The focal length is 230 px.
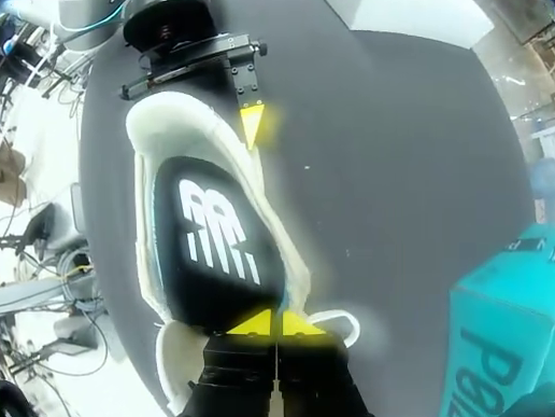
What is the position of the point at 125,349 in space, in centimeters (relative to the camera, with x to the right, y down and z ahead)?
(-18.9, 16.7, 19.1)

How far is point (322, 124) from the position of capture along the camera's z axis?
0.21m

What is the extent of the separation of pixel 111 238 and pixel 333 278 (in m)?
0.24

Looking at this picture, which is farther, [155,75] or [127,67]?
[127,67]

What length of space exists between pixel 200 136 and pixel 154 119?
0.095 feet

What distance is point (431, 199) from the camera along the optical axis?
0.21 m

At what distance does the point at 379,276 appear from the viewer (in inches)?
7.94

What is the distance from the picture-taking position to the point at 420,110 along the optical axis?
216 millimetres

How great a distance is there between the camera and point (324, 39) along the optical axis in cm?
22.2

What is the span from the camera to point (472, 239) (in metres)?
0.20

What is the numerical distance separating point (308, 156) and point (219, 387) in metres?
0.19

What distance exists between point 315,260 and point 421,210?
127mm

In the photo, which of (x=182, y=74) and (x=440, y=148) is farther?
(x=440, y=148)

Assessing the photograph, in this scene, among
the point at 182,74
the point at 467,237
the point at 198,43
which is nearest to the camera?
the point at 198,43

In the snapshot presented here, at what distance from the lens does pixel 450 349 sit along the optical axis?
0.618 ft

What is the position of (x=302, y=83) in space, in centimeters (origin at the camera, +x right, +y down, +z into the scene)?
(2.6, -13.4, 21.6)

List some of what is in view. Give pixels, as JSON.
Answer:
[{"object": "black insole", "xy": [217, 241]}]

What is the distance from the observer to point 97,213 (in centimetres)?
20.4
